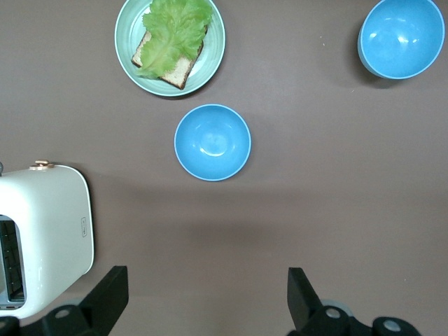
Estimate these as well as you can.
up-down alignment to the blue bowl at (212, 136), tool frame: up: 96 millimeters
depth of the white toaster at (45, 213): 419 millimeters
the white toaster lateral offset from jaws: left: 271 millimeters
